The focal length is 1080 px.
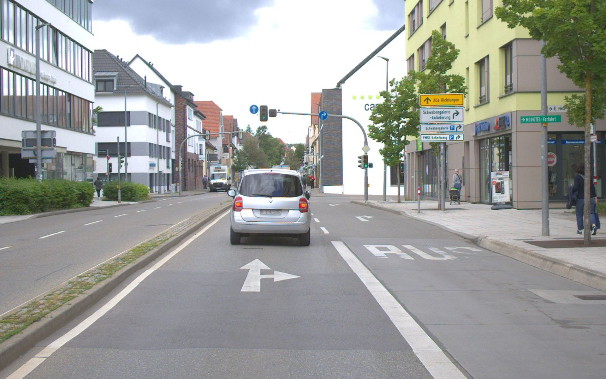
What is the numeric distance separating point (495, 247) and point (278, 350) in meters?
13.4

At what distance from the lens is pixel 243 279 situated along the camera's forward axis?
15.2m

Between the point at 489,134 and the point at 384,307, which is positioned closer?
the point at 384,307

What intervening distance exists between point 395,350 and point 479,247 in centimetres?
1361

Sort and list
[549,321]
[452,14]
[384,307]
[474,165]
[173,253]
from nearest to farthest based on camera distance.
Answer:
[549,321]
[384,307]
[173,253]
[474,165]
[452,14]

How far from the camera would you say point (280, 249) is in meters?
21.2

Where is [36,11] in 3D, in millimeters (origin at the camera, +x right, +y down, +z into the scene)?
(-14493, -9465, 59341)

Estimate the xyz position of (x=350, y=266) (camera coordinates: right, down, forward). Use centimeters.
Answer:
(80, 130, 1754)

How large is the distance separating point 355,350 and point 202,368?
162 cm

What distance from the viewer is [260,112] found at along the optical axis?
6891cm

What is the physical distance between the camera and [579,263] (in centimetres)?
1661

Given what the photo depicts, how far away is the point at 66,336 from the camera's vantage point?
10.0 m

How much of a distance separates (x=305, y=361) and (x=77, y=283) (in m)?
6.61

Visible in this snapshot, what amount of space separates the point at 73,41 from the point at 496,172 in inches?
1288

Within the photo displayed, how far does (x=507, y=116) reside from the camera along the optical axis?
138ft

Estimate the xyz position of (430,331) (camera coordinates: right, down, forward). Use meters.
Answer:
(1.27, 1.41, 10.59)

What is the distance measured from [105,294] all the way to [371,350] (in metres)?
4.15

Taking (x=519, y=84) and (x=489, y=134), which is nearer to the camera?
(x=519, y=84)

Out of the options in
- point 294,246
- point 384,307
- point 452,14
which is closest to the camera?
point 384,307

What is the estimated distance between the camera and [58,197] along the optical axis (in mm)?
44946

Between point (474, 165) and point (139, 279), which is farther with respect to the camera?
point (474, 165)

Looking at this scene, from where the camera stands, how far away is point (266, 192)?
21.4m

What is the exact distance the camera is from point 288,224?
2127 centimetres
